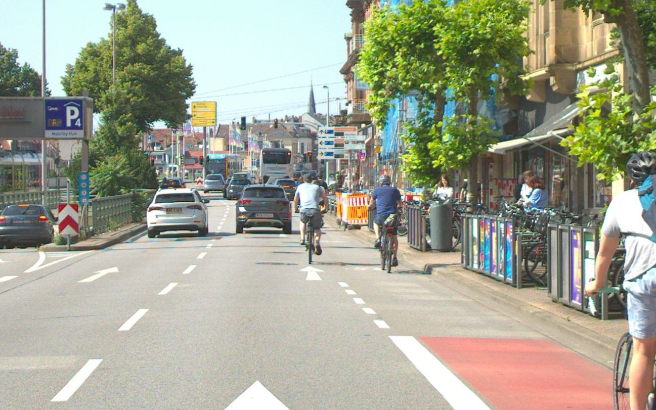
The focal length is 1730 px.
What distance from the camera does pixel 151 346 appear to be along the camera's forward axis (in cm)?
1703

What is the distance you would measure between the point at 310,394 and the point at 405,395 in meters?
0.75

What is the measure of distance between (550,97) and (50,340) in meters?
31.4

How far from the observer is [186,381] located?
45.9 ft

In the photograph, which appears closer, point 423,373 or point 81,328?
point 423,373

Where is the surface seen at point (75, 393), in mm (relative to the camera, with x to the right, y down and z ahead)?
(-1946, 1440, 13312)

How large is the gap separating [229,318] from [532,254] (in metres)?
5.69

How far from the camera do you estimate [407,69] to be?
1666 inches

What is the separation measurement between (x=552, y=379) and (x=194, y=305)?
898cm

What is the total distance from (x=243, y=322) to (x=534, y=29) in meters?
24.2

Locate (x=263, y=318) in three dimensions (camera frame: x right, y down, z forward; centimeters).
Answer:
(-76, 134, 2056)

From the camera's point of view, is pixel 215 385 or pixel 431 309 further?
pixel 431 309

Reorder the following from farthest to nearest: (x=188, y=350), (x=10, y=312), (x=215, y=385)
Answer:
(x=10, y=312) → (x=188, y=350) → (x=215, y=385)

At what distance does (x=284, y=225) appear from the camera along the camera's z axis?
53.9m

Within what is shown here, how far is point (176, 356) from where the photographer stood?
631 inches

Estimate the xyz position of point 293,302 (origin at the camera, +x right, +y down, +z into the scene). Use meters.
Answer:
(-0.47, 1.32, 23.65)

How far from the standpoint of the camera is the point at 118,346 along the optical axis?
1723cm

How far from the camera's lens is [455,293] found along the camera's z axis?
87.6ft

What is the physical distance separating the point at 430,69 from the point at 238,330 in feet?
73.9

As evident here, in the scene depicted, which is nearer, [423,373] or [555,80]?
[423,373]

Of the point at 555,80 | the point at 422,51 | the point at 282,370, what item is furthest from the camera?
the point at 555,80

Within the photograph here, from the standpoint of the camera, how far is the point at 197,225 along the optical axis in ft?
168

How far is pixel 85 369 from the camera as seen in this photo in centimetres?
1518
